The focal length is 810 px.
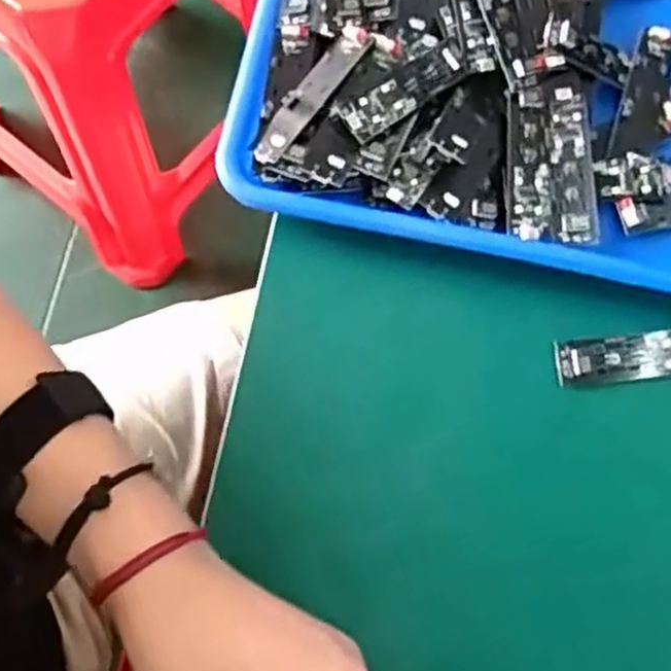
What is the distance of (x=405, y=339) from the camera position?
437mm

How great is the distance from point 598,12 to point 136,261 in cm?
82.3

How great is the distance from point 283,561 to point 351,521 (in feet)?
0.129

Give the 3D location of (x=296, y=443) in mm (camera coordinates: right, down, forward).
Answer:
(-21, 56, 430)

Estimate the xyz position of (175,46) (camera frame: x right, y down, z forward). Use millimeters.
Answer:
(-269, -486, 1305)

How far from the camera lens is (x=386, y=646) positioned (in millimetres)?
411

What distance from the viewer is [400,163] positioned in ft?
1.434

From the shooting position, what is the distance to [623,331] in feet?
1.422

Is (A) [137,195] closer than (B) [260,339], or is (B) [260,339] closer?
(B) [260,339]

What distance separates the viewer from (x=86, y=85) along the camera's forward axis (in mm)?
808

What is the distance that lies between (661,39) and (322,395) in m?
0.282

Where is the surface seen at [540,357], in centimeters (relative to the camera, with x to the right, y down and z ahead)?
(10.8, 1.1, 43.4)

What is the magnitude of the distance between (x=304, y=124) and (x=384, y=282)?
0.096 meters

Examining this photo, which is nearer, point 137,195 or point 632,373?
point 632,373

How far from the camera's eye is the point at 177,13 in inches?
49.97

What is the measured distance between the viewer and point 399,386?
43.6 centimetres

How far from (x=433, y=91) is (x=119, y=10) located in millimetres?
444

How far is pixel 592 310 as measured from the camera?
17.03 inches

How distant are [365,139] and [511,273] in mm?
105

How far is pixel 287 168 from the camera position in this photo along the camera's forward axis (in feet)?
1.396
